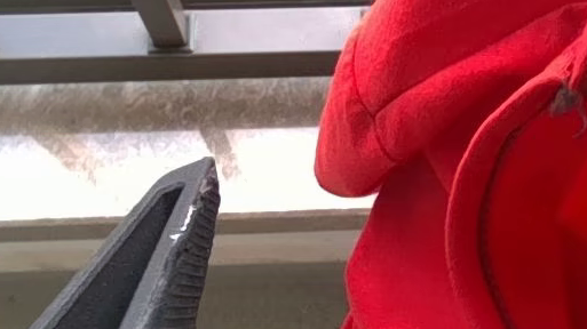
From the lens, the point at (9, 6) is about 50.3 centimetres away.
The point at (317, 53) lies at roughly 45.2 centimetres from the camera.
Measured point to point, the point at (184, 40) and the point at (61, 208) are 14.0 centimetres apart.
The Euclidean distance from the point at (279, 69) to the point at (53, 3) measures 15.1 centimetres.
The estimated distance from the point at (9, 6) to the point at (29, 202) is 12.6 centimetres.
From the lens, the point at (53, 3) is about 49.4 centimetres away.
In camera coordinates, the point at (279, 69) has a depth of 46.5 centimetres.
